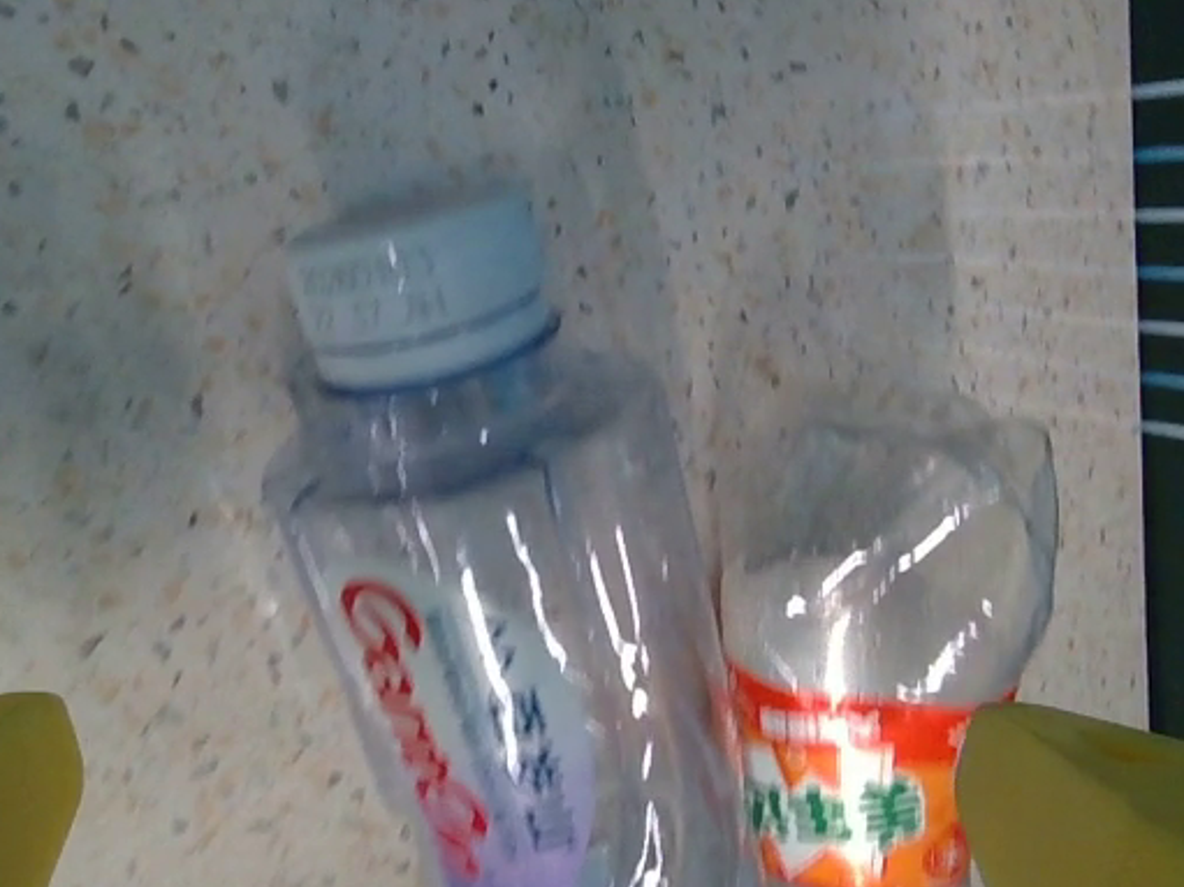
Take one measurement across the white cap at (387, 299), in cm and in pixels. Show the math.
Real span ~ 3.1 cm
Endpoints: (300, 324), (543, 257)
Span in the image = sqrt((543 - 300)**2 + (324 - 257)**2) = 252 px
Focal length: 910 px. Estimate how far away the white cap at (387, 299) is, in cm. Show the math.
Distance from the camera = focal length * real span / span in the image = 910 * 3.1 / 252 = 11.2 cm
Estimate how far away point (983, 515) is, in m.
0.147
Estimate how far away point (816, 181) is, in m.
0.193
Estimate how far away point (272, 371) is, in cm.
13.8
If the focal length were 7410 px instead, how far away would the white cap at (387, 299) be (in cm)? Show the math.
Distance from the camera = focal length * real span / span in the image = 7410 * 3.1 / 252 = 91.2 cm
